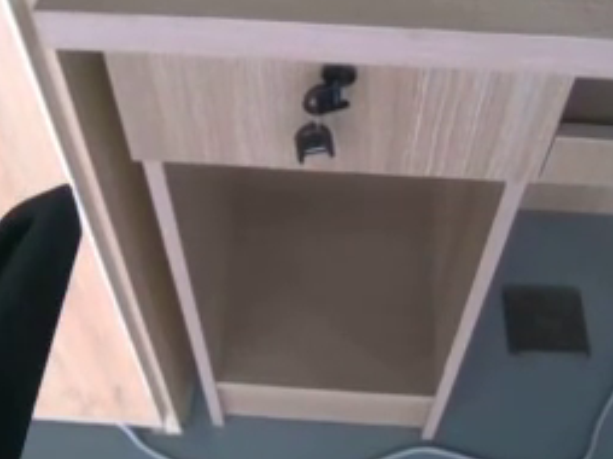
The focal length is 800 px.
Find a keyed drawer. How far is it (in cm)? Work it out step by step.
Pixel: (218, 109)
Edges: (119, 107), (553, 129)
Span in pixels = √((553 − 119)² + (129 − 107)²) = 435 px
True span ≈ 27.3 cm
Depth = focal length × true span ÷ span in pixels = 800 × 27.3 ÷ 435 = 50.2 cm
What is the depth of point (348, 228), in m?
1.043
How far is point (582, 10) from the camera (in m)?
0.435
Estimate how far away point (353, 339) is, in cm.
95.2
